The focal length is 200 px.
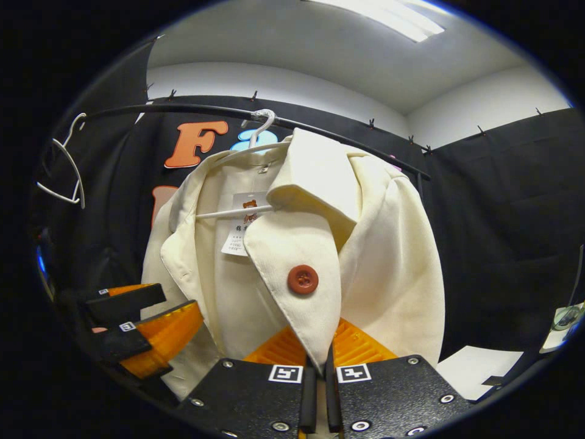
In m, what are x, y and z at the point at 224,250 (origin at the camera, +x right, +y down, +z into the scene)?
(-0.093, 0.047, 0.251)

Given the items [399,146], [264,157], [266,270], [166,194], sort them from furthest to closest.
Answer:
[399,146], [166,194], [264,157], [266,270]

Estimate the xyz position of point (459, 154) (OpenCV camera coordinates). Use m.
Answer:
(1.260, -0.594, 1.008)

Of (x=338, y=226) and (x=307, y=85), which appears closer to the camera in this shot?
(x=338, y=226)

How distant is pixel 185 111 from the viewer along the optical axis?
0.809 feet

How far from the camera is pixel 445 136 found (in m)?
1.66

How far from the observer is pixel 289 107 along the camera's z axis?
1.04 m

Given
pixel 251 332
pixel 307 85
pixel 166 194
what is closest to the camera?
pixel 251 332

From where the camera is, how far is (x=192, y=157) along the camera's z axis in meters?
0.79

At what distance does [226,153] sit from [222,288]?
0.739 ft

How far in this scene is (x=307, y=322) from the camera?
92mm

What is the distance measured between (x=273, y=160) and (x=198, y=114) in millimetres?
941

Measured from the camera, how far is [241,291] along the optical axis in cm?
23.7

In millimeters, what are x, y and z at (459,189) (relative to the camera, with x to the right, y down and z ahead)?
(1162, -251, 978)

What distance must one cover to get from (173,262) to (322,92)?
2839mm

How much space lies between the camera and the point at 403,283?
0.14m

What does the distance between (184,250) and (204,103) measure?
1.18m

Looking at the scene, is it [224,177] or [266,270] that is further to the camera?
[224,177]

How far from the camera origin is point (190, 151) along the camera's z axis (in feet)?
2.58

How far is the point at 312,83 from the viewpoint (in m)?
2.06

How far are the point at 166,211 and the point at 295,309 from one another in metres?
0.29

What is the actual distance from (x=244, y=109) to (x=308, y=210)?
1.13 metres

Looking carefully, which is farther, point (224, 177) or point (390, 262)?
point (224, 177)
